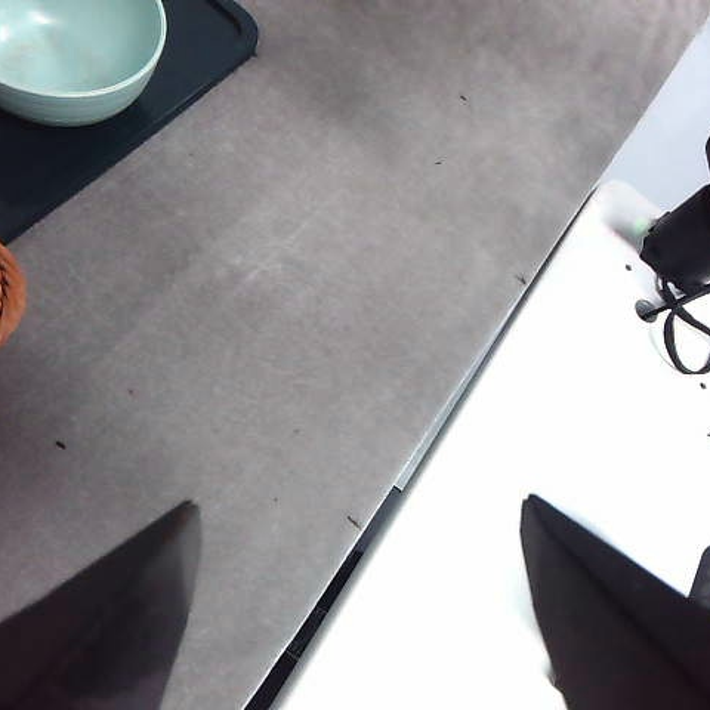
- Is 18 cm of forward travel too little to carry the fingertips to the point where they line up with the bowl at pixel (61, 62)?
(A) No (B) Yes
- B
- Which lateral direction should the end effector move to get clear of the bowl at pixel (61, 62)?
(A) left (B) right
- B
